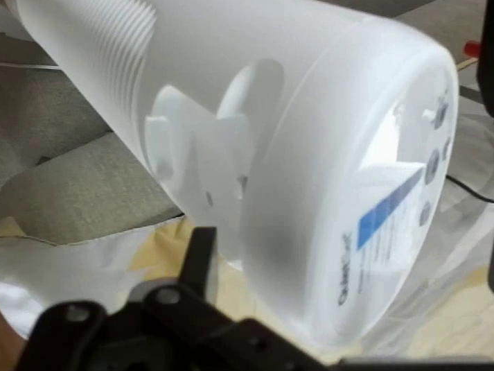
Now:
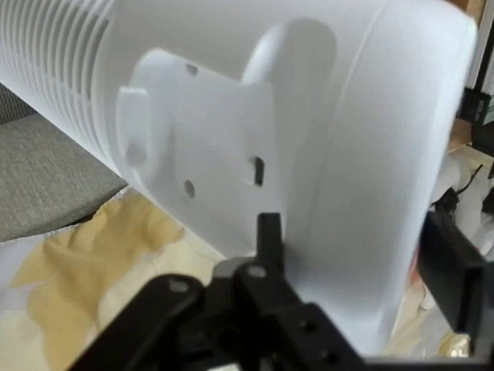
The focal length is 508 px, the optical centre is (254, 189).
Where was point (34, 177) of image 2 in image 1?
[146, 174]
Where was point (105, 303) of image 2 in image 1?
hidden
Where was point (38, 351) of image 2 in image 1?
hidden
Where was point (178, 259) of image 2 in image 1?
hidden
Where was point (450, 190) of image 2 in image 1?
out of view
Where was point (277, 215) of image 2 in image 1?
moved
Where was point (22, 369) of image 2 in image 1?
hidden
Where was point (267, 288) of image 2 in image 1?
on the gripper
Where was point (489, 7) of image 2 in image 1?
out of view
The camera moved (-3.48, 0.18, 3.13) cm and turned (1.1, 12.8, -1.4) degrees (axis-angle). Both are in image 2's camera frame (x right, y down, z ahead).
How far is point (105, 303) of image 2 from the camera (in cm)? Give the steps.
Match in image 1: hidden, so can't triangulate
Depth by eye ~ 57.4 cm
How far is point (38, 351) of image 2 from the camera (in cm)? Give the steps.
Match in image 1: hidden, so can't triangulate
Depth by eye ~ 53.1 cm
